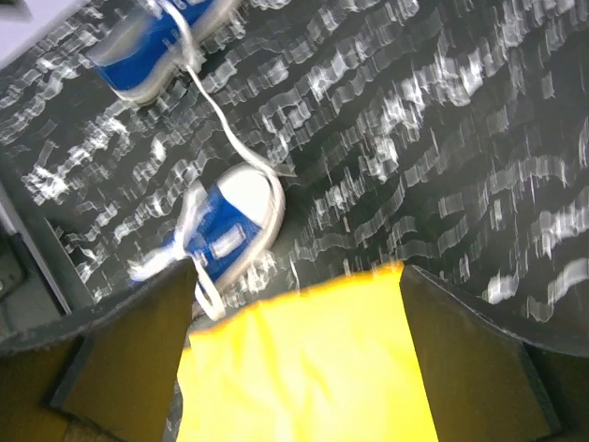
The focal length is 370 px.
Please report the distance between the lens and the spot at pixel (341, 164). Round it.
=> 43 cm
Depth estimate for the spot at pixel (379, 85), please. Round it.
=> 45 cm
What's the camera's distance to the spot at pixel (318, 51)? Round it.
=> 48 cm
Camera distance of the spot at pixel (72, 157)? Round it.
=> 51 cm
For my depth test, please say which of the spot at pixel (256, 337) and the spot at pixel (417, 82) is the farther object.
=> the spot at pixel (417, 82)
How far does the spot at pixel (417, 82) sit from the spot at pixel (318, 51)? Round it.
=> 13 cm
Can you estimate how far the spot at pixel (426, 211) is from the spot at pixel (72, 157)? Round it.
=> 47 cm
